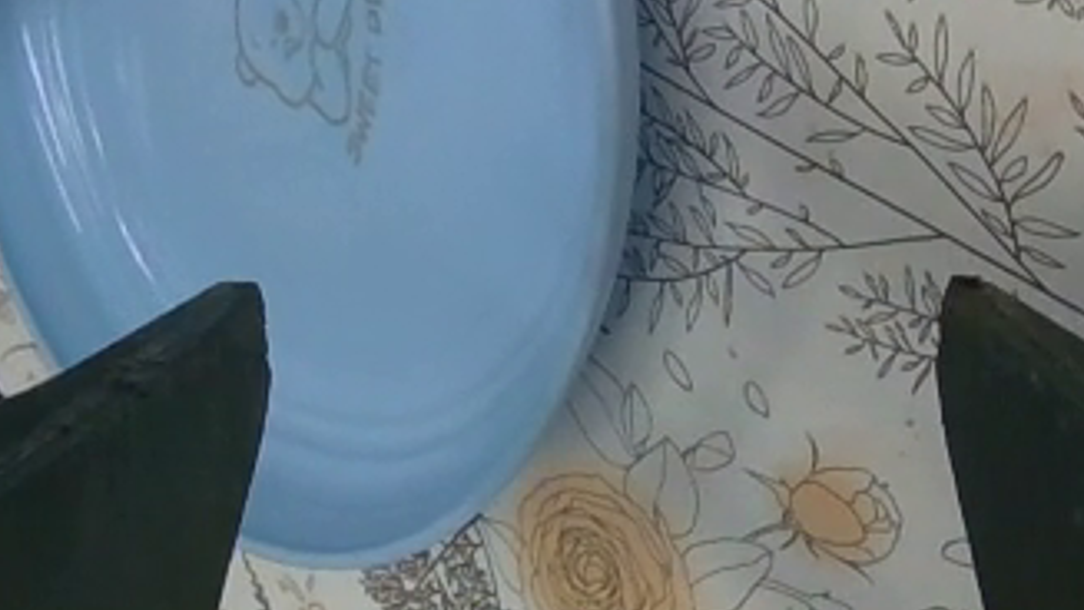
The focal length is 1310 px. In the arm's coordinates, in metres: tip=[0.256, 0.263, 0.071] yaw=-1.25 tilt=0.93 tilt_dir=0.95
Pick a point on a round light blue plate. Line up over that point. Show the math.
Round light blue plate: pixel (293, 31)
Going straight down, the gripper lands at: (846, 221)
Error right in the picture ≈ -0.119 m
Error up in the picture ≈ 0.023 m
Picture right, in the arm's axes = (cos(yaw), sin(yaw)) = (cos(-1.25), sin(-1.25)) = (0.315, -0.949)
Picture up, in the arm's axes = (-sin(yaw), cos(yaw)) = (0.949, 0.315)
Move = error right × picture right + error up × picture up = -0.119 × (0.315, -0.949) + 0.023 × (0.949, 0.315) = (-0.016, 0.120) m
New position = tip + move = (0.256, 0.263) + (-0.016, 0.120) = (0.240, 0.383) m
Distance to move = √((-0.016)² + 0.120²) = 0.121 m
Lined up before the move (within 0.02 m)? 0.121 ≥ 0.02, so no
